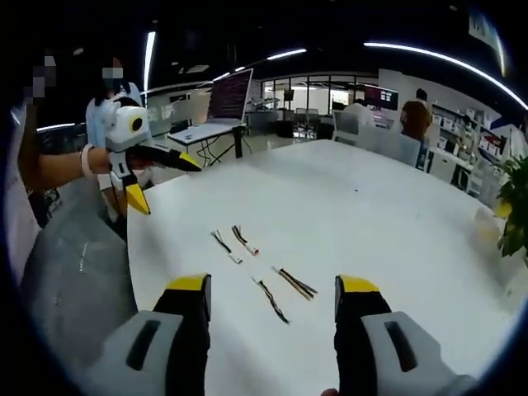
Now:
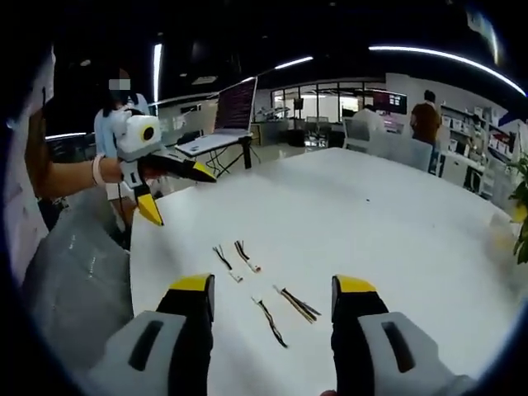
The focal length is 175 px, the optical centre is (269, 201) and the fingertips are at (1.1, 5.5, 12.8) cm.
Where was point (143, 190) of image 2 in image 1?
[131, 180]
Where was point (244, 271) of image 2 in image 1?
[243, 253]
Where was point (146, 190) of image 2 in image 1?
[134, 180]
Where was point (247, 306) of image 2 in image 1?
[248, 286]
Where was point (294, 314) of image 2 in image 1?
[292, 293]
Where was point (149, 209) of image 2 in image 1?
[137, 199]
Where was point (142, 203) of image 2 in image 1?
[130, 192]
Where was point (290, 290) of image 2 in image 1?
[287, 270]
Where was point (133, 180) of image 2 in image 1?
[121, 170]
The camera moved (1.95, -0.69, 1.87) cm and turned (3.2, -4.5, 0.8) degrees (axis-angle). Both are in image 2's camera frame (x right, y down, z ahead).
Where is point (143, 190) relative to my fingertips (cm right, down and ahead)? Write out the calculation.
In image 1: (131, 180)
Lens distortion: too large to triangulate
Depth ≈ 21.4 cm
Right of the camera ≈ -19.1 cm
Down from the camera ≈ -1.6 cm
Offset = (right, down, depth) − fingertips = (-19.1, -1.6, 21.4) − (1.1, 5.5, 12.8) = (-20.2, -7.1, 8.6) cm
Between the fingers? no
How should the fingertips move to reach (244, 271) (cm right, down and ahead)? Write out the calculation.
In image 1: (243, 253)
Lens distortion: small
Without the rotation = (243, 253) rotated by (-3.2, 4.5, -0.8) degrees = (257, 264)
Parallax in x = 257 − 244 = 13 px
Pixels from centre = 257 − 269 = -12 px
Depth = (focal length × move right − pixels from centre × move ahead) ÷ parallax = (175 × 1.95 − (-12) × 1.87) ÷ 13 = (341.25 − (-22.44)) ÷ 13 = 363.69 ÷ 13 = 28.0 cm
Right of the camera ≈ -4.3 cm
Down from the camera ≈ 11.8 cm
Offset = (right, down, depth) − fingertips = (-4.3, 11.8, 28.0) − (1.1, 5.5, 12.8) = (-5.4, 6.3, 15.2) cm
Between the fingers? no
